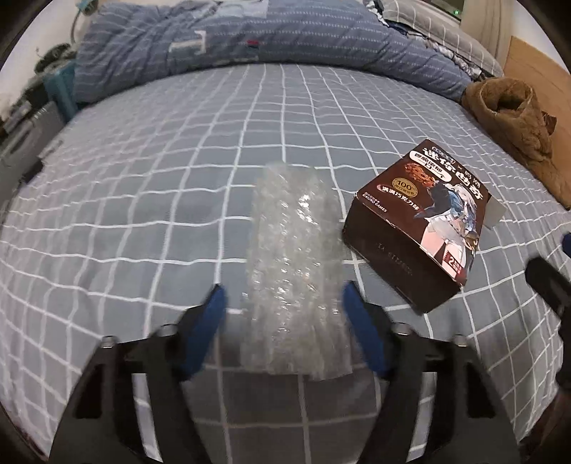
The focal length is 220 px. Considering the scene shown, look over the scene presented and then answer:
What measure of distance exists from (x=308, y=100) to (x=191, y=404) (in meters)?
0.437

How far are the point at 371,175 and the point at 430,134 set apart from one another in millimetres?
231

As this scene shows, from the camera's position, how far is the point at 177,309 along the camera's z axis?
12.5 cm

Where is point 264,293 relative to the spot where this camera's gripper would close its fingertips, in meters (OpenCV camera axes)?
(-0.011, 0.002, 0.002)

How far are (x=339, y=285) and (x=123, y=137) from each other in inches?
15.58

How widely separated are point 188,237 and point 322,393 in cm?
14.5

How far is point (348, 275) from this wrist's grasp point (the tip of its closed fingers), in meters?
0.049

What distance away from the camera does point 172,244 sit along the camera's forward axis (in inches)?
6.17

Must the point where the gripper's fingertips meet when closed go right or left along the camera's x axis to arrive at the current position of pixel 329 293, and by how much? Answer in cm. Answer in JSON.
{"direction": "right", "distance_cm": 2.9}

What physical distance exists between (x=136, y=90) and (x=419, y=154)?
776 mm

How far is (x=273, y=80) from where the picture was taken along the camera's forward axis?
419 millimetres

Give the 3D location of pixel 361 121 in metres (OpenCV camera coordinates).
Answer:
(0.123, -0.177, 0.297)

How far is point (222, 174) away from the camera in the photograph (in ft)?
0.669

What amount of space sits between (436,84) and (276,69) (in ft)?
1.845

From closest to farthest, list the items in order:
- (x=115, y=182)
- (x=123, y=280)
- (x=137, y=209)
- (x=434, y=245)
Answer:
1. (x=434, y=245)
2. (x=123, y=280)
3. (x=137, y=209)
4. (x=115, y=182)

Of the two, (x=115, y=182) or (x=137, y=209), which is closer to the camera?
(x=137, y=209)

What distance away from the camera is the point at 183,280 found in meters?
0.139

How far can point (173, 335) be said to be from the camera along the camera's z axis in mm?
67

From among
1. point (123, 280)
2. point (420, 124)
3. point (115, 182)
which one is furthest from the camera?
point (420, 124)

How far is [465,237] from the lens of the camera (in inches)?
4.29

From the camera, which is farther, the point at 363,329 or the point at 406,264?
the point at 406,264

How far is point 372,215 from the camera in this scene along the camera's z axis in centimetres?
12.2

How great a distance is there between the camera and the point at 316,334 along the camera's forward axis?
0.389ft

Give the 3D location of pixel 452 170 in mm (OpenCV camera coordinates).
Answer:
(154, -58, 150)

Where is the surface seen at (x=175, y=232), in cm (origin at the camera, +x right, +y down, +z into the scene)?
(-8.8, -0.2, 16.3)

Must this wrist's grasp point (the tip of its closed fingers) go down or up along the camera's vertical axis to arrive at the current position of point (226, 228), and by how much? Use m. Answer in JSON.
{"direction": "up", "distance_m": 0.039}

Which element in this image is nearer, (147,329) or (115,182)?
(147,329)
